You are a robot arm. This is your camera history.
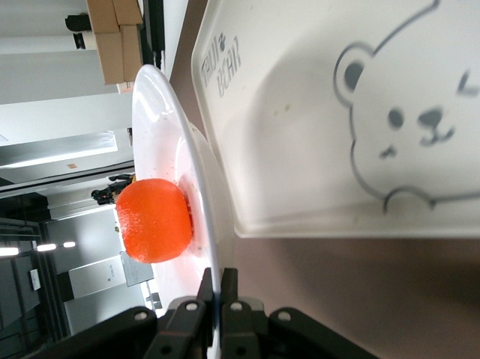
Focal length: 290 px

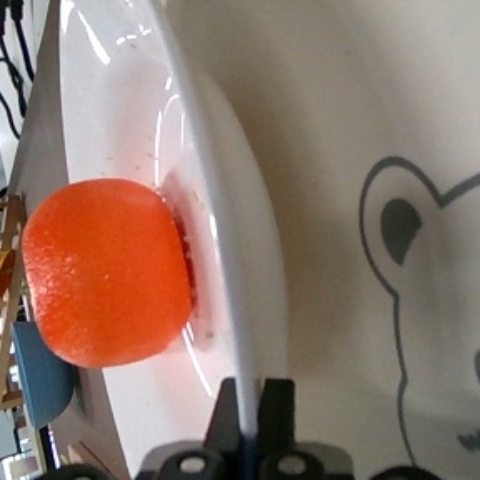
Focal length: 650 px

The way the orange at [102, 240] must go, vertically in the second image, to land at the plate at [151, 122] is up.
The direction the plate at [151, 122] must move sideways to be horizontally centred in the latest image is right.
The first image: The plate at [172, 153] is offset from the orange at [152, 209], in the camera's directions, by 0.008m right, 0.045m up and 0.032m forward.
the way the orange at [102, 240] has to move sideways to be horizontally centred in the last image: right.
